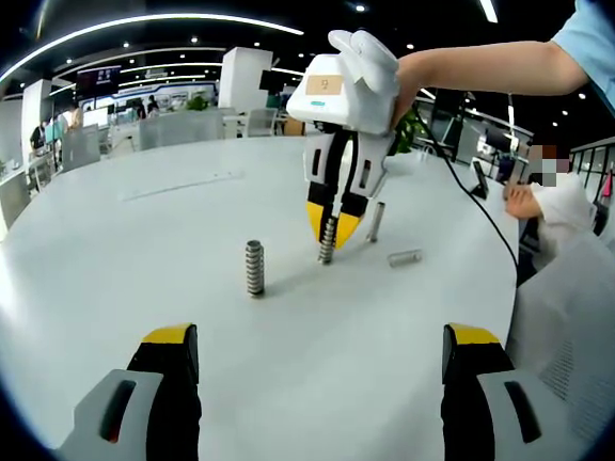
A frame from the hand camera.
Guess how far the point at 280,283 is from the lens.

Roughly 0.229 metres.

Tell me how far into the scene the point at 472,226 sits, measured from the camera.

It's about 0.413 metres away.

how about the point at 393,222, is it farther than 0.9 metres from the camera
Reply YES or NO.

NO.

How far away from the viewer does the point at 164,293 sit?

Close to 0.191 metres.

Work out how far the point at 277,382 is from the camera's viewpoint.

Close to 0.136 metres.

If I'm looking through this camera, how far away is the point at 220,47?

Maybe 3.954 metres.

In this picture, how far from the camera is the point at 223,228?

I'd say 0.308 metres.

